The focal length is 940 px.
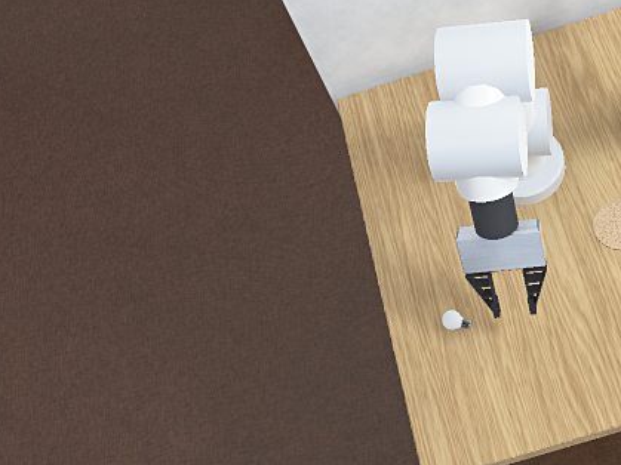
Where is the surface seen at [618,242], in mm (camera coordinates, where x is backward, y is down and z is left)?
(-1410, 16, -473)

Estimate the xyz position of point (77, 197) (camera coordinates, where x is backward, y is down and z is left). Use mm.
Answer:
(-2772, -102, 662)

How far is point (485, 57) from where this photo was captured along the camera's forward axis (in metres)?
1.113

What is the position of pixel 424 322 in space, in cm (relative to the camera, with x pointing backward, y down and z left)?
(-145.6, 13.9, -17.7)

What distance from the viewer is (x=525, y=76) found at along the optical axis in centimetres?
110.4

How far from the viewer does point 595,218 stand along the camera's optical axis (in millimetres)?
1441

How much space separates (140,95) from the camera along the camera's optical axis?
2893mm

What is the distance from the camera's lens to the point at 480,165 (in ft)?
3.696

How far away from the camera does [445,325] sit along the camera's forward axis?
1420 millimetres

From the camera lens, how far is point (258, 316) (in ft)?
7.868

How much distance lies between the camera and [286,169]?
2.589 meters

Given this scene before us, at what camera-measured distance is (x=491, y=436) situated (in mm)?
1341
